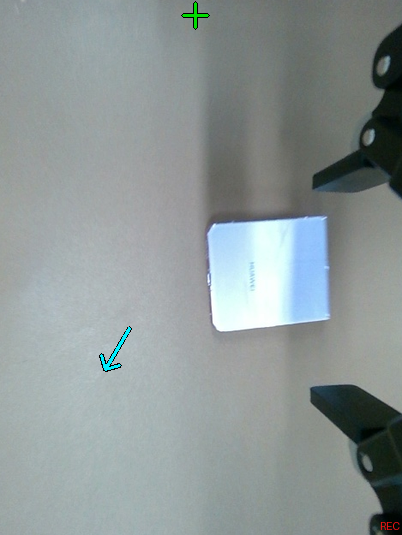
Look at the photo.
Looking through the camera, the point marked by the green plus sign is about 23 cm away.
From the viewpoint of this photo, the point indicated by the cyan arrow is 24 cm away.
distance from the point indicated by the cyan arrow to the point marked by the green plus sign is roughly 26 cm
